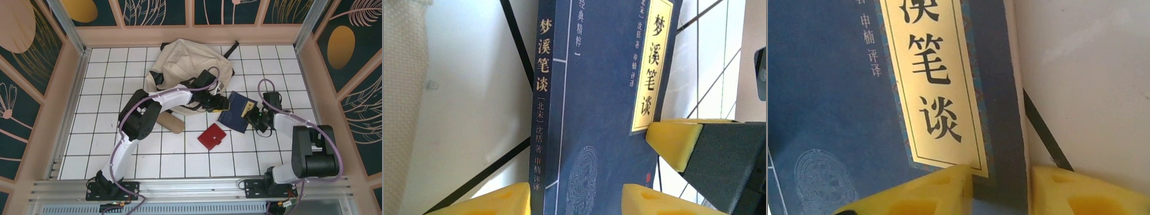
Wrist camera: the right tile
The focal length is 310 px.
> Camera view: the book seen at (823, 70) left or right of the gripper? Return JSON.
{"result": "left"}
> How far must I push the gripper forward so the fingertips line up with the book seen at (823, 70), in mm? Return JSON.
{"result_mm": 28}
